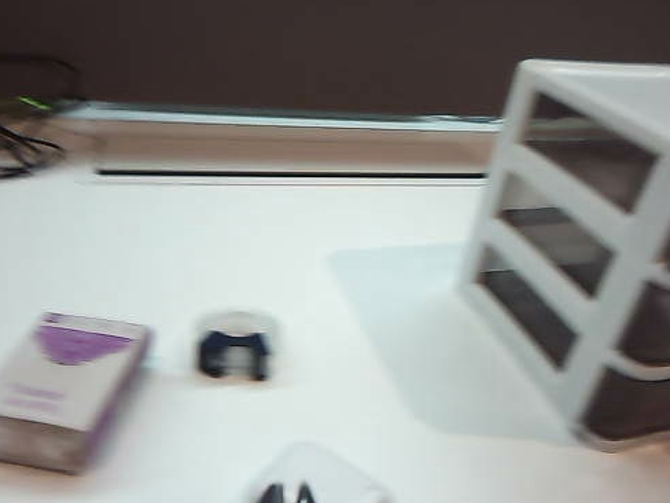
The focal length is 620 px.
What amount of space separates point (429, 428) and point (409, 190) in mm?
301

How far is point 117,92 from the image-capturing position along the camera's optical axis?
0.609 m

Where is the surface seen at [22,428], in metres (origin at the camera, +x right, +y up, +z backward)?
(-0.127, -0.072, -0.258)

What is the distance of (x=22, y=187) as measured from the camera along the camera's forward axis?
1.595 feet

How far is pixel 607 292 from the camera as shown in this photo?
300 mm

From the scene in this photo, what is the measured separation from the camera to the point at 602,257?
1.047 ft

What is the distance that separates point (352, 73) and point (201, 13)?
16.3cm

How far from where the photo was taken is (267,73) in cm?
63.7

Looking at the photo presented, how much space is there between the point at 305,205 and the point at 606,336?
0.284m

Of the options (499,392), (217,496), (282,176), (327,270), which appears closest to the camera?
(217,496)

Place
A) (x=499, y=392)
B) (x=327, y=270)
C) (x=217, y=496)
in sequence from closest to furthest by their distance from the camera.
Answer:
(x=217, y=496) < (x=499, y=392) < (x=327, y=270)

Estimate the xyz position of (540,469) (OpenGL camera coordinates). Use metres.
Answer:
(0.102, -0.108, -0.306)

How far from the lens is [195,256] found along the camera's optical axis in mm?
433

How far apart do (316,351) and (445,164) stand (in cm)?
34.9

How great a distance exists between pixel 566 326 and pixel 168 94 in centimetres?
45.0

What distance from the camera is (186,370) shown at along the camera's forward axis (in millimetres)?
333

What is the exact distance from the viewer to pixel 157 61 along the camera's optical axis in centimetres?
60.4

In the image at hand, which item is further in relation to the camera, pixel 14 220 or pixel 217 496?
pixel 14 220

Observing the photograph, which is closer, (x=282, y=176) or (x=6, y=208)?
(x=6, y=208)

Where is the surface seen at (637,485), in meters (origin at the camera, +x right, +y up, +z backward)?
(0.150, -0.116, -0.305)

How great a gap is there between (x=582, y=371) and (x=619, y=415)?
0.028 meters

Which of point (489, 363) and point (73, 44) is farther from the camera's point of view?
point (73, 44)

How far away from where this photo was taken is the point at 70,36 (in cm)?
57.3
